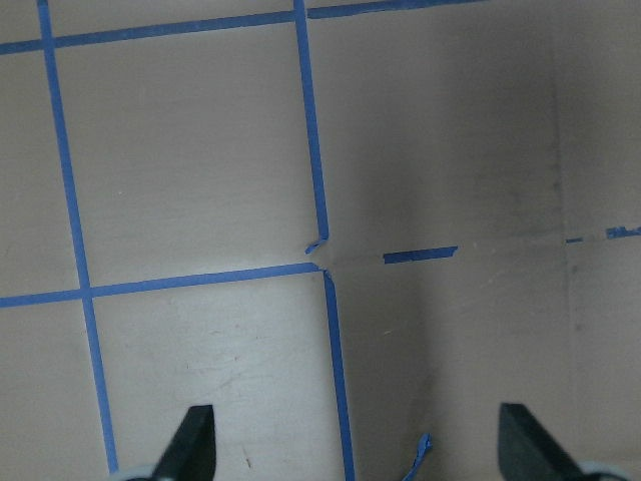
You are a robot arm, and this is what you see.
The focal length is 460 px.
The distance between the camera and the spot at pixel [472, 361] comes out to 0.476 meters.
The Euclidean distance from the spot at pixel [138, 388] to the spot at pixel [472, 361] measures 0.345 meters.
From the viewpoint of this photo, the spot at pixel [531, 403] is 0.481 meters away.
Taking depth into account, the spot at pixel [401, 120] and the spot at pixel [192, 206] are 0.223 meters apart.
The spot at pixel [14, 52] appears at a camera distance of 0.447 meters.
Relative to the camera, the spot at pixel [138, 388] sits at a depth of 0.477 meters.
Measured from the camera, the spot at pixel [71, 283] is 0.467 meters away.
